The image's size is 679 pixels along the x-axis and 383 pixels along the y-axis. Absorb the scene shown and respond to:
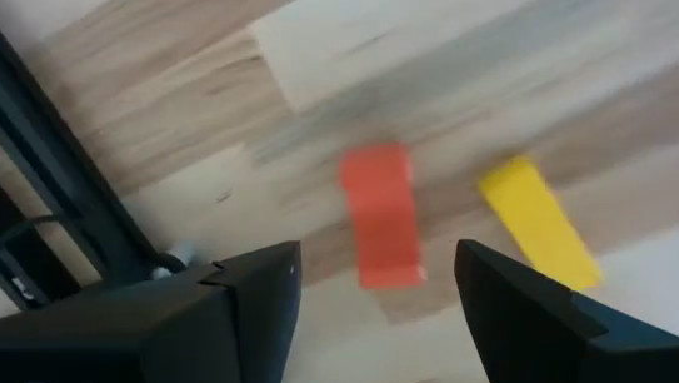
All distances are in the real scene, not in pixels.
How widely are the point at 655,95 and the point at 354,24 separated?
0.461 ft

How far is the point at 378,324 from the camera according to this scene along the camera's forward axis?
0.759 ft

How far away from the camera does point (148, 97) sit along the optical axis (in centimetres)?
19.4

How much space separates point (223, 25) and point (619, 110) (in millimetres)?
185

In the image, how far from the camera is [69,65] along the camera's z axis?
19.0cm

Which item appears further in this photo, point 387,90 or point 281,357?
point 387,90

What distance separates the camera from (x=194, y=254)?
0.22 m

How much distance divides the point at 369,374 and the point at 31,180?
20.7 centimetres

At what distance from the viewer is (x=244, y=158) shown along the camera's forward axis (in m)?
0.20

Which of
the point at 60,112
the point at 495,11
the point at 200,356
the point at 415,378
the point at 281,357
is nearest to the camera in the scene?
the point at 200,356

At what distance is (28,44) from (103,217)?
0.09 metres

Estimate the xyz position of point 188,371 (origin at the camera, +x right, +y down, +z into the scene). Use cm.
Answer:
(-1.8, 2.1, 4.8)

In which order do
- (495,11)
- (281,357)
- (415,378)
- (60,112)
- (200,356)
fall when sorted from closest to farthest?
(200,356) → (281,357) → (495,11) → (60,112) → (415,378)

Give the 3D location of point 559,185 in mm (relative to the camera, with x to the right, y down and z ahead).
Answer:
(108, -3, 198)

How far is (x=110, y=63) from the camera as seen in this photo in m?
0.19

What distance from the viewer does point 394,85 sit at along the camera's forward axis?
0.19 m

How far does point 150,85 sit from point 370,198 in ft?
0.39

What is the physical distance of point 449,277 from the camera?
219 mm

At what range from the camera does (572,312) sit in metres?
0.07

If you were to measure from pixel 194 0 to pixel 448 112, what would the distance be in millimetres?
124

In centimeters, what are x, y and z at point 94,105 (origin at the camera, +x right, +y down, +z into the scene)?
(-11.9, -4.2, 19.6)

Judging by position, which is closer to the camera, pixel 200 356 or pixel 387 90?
pixel 200 356
